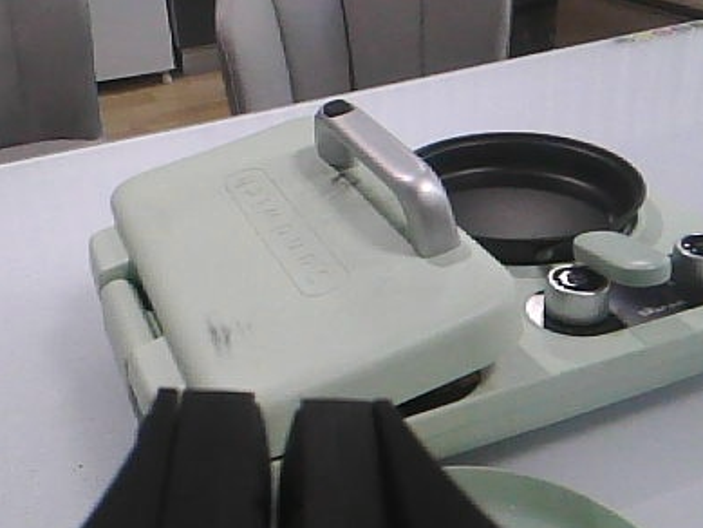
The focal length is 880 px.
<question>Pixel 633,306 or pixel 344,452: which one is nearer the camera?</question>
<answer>pixel 344,452</answer>
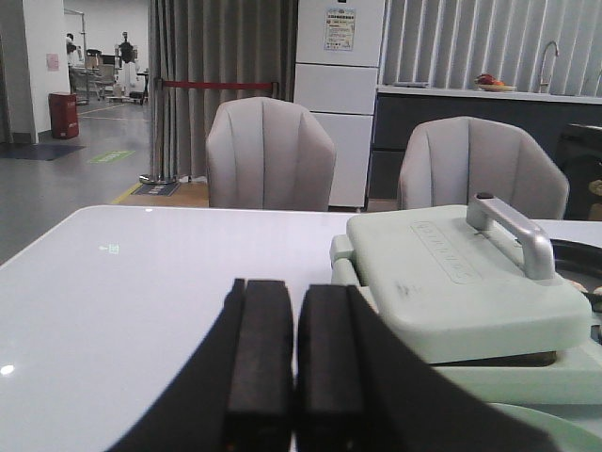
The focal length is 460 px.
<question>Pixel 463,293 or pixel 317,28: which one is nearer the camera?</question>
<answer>pixel 463,293</answer>
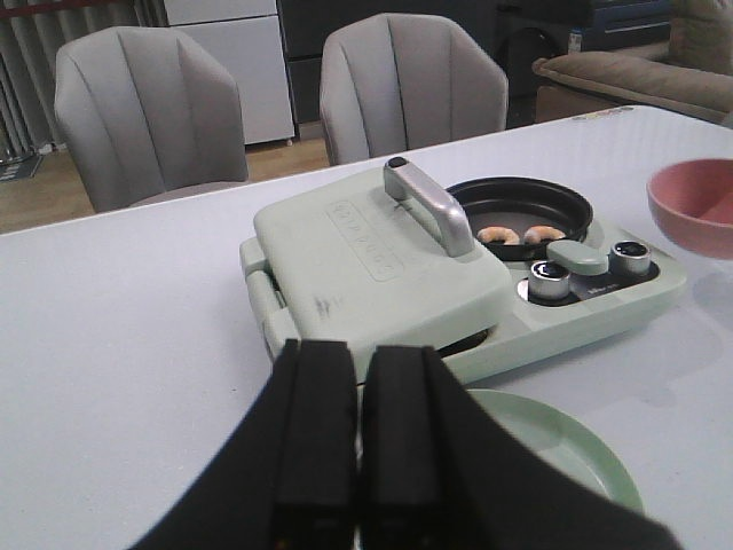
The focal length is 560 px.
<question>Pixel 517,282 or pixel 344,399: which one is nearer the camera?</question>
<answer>pixel 344,399</answer>
